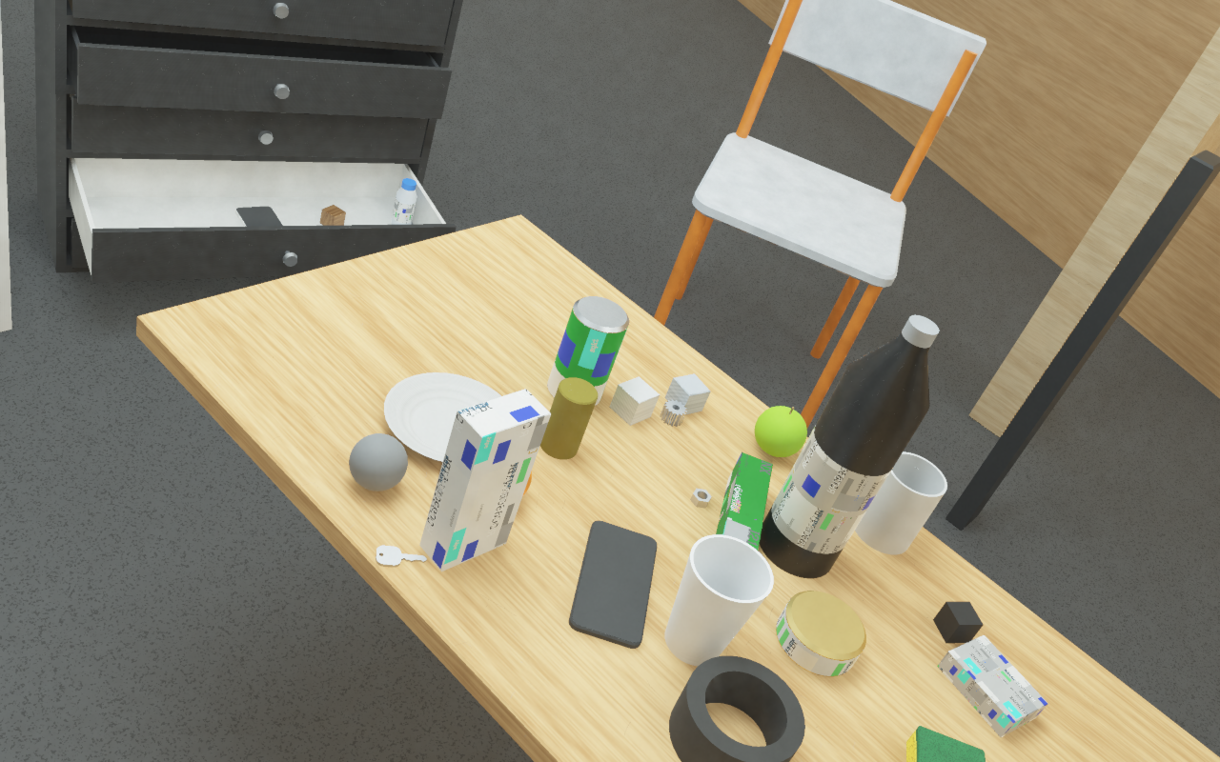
How far into the scene is the can @ (590,343), counting from the camera? Use millimetres. Answer in JSON. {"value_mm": 1228}
Okay, the spot at (985,116) versus the box @ (483,477): which one's closer to the camera? Answer in JSON. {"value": "box @ (483,477)"}
Let me know the depth of the phone @ (614,585). Use millimetres. Answer in JSON. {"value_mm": 1081}
What's the additional depth of the spot at (1211,548) compared with the spot at (600,530)? Use millimetres. Answer in JSON. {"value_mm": 1499}
Tell me how far it is between the box @ (483,477) and the can @ (590,343). Use millimetres. Answer in JSON. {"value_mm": 291}
ok so the spot at (792,502) and the cup @ (711,611), which one is further away from the camera in this shot
Answer in JSON. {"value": "spot at (792,502)"}
Measure how far the cup @ (711,611) and the phone @ (614,585) are from each other. Use millimetres. Answer in JSON. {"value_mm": 128}
